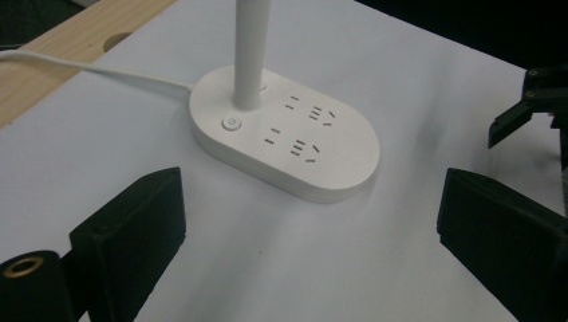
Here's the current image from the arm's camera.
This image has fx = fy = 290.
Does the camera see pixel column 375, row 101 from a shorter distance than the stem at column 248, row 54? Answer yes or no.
No
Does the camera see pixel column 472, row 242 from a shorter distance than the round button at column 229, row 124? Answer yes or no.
Yes
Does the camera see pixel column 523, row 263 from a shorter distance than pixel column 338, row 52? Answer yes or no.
Yes
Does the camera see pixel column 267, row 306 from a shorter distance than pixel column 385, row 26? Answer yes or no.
Yes
